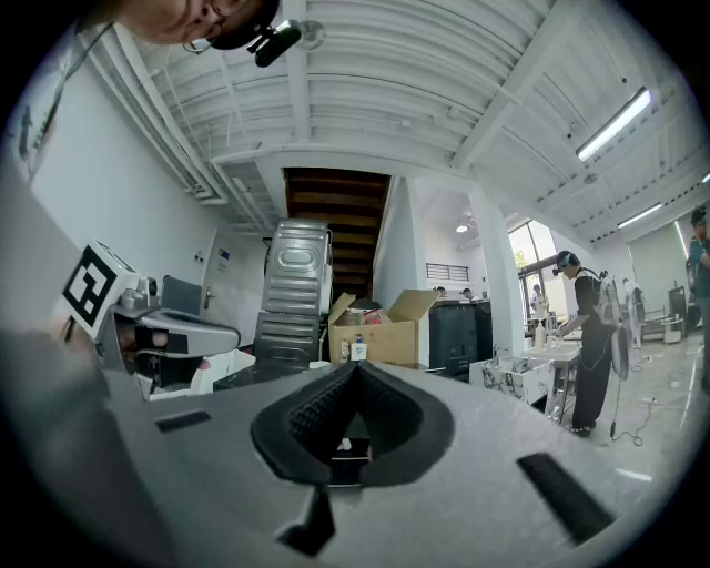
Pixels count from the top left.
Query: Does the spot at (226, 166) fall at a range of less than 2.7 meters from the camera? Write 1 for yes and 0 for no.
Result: 1
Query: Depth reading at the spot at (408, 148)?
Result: Approximately 1.46 meters.
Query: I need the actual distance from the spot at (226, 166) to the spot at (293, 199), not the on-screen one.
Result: Approximately 0.96 meters.
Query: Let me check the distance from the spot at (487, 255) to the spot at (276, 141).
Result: Approximately 2.51 meters.
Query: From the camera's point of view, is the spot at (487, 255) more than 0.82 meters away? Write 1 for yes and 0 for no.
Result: 1
